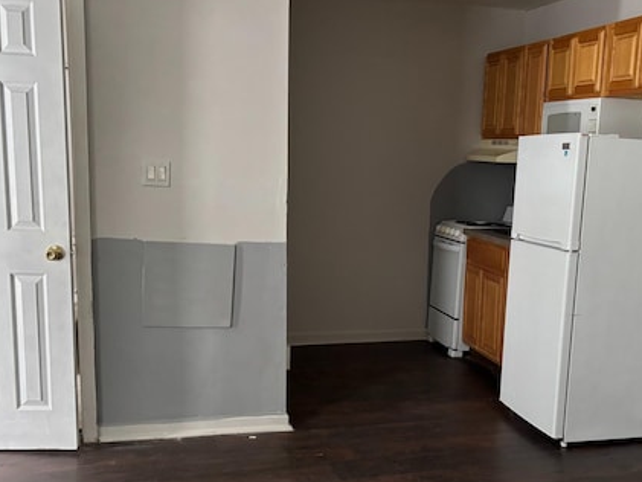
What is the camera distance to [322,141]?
515cm

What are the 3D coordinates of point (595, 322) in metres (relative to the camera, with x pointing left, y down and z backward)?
(-1.40, 0.41, -3.37)

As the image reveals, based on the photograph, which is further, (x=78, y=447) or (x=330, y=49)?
(x=330, y=49)

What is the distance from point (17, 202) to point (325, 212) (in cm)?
246

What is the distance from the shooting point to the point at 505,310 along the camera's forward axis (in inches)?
164

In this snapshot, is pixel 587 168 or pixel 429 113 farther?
pixel 429 113

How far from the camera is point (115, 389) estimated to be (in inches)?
135

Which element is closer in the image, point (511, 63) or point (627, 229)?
point (627, 229)

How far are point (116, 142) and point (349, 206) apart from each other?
228 cm

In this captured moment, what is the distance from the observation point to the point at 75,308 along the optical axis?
3.30 meters

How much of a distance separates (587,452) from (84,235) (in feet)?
8.92

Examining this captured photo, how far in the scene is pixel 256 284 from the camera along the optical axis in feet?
11.5

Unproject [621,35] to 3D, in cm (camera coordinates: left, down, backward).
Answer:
(-167, -114, -374)

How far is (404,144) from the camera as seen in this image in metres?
5.30

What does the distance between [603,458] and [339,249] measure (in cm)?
257

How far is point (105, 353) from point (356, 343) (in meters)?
2.32

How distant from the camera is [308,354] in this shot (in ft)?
16.4

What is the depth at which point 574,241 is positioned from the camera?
328 centimetres

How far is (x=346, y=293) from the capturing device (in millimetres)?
5317

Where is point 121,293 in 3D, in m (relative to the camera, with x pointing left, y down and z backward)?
(0.97, 0.26, -3.40)

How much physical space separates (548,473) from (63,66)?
9.47 feet
